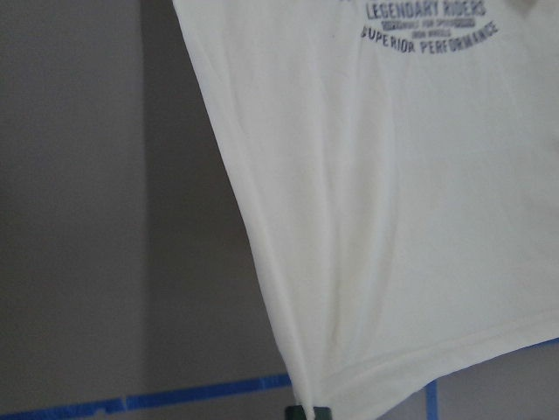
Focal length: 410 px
What depth does the camera see point (13, 189) at? Measure in mm. A rough figure will do. Digits only.
276
Report the depth value at point (35, 288). Measure in mm. A rough figure will do. Digits only.
277
Estimate the distance between the camera and point (432, 14). Measure in mm. A rough figure will do. Digits only.
328
How far is point (378, 102) from me, looking through this camera? Measure in mm. A rough figure will do. Digits only.
302
